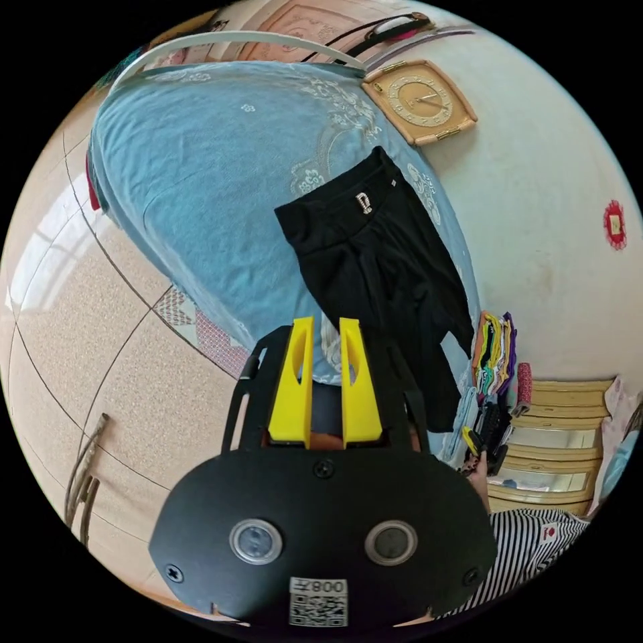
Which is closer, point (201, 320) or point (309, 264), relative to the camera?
point (309, 264)

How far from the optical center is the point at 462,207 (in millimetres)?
634

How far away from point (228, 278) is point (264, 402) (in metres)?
0.144

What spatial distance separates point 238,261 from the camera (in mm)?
168

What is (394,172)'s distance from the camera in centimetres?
31.6

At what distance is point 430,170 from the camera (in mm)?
545

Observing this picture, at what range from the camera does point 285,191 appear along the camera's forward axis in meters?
0.191

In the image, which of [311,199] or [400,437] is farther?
[311,199]

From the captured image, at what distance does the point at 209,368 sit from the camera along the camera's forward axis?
58.5 cm

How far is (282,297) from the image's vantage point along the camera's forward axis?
7.57 inches

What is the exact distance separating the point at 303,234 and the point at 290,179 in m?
0.084

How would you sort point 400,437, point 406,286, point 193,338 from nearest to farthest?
1. point 400,437
2. point 406,286
3. point 193,338

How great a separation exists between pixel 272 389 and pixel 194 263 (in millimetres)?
160

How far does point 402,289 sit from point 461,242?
698 millimetres

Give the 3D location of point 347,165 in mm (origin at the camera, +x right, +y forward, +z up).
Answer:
(45, 260, 283)

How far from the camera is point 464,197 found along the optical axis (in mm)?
593

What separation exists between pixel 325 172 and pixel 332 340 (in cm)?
24.8

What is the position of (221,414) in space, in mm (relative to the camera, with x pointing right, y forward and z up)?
(-380, 603, -333)

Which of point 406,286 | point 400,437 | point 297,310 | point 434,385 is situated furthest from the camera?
point 434,385

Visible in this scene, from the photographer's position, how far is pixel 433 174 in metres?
0.557

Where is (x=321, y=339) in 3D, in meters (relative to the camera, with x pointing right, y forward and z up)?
(-0.002, 0.221, -0.016)

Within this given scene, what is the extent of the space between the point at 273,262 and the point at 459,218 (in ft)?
3.212
